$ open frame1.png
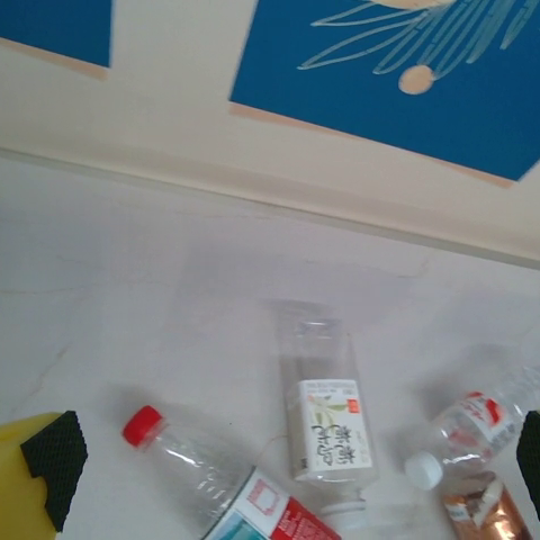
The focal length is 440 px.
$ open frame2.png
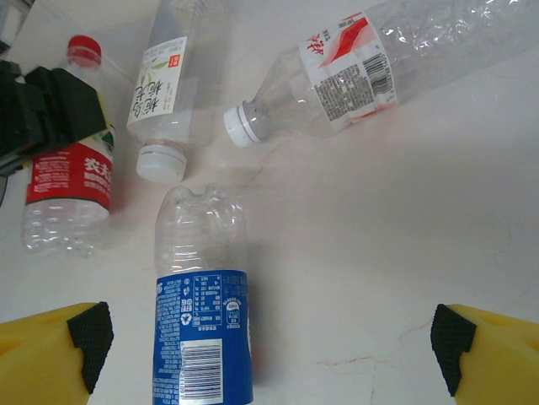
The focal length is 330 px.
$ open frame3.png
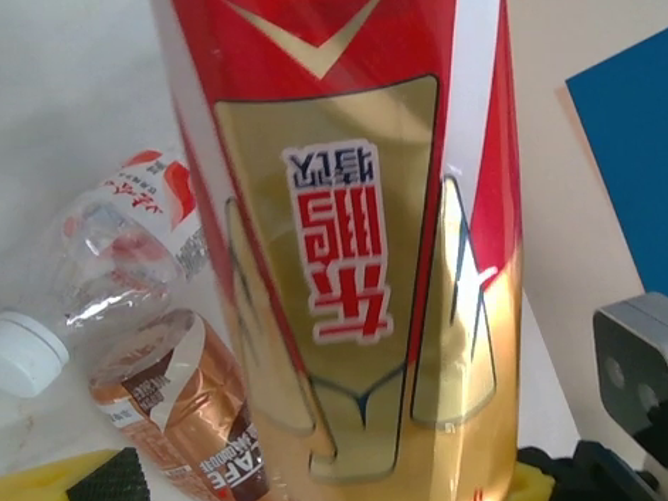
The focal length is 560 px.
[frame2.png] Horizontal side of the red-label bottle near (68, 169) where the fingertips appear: right
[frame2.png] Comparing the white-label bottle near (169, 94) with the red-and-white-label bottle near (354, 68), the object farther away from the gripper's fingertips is the white-label bottle.
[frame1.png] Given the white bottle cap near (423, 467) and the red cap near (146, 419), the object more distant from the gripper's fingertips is the white bottle cap.
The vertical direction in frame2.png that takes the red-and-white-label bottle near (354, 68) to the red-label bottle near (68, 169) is down.
